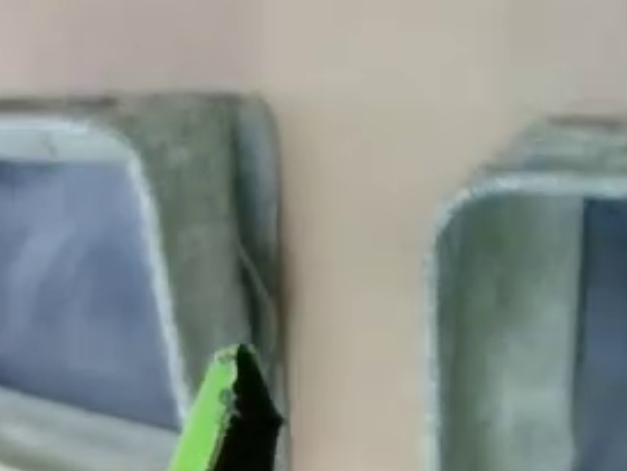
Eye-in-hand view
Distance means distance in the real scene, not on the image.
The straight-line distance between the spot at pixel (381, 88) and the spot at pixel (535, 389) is 6.1 inches.
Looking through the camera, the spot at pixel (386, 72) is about 15.2 inches away.
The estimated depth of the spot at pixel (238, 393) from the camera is 5.6 inches.
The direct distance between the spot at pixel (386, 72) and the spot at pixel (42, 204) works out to 9.2 inches.
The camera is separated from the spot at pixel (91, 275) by 19.2 inches.
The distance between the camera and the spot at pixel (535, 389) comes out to 14.3 inches.
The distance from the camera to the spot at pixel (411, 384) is 16.3 inches.
